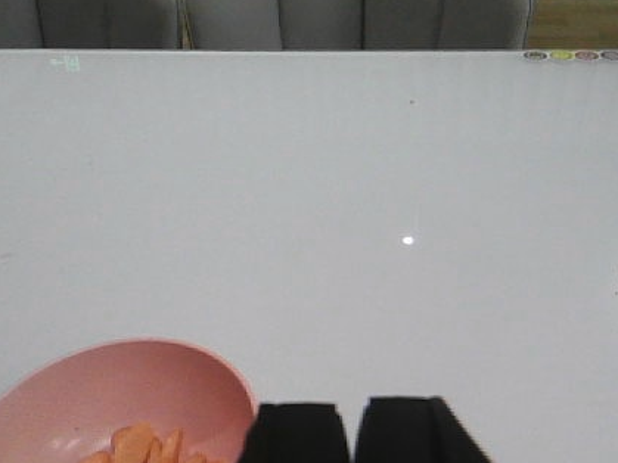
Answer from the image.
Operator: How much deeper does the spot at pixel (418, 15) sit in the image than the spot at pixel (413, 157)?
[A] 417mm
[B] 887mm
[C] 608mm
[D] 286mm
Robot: A
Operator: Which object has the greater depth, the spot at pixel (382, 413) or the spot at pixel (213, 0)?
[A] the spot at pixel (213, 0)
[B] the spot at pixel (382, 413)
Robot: A
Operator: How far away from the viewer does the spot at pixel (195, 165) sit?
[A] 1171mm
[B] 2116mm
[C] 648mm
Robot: C
